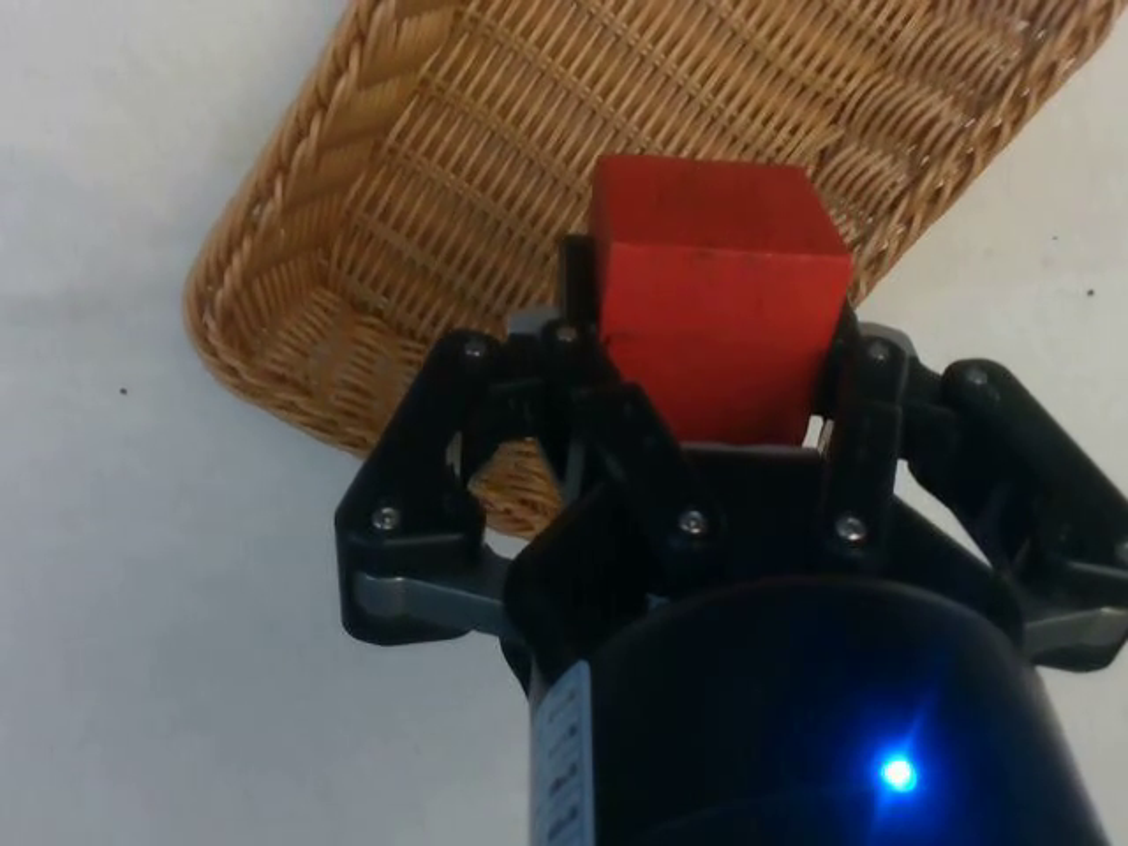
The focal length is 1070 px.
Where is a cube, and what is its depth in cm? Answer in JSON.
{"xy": [714, 291], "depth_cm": 19.0}
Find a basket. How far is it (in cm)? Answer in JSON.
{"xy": [406, 214], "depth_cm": 38.8}
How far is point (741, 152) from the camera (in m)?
0.385
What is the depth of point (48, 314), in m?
0.415
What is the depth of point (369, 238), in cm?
39.1
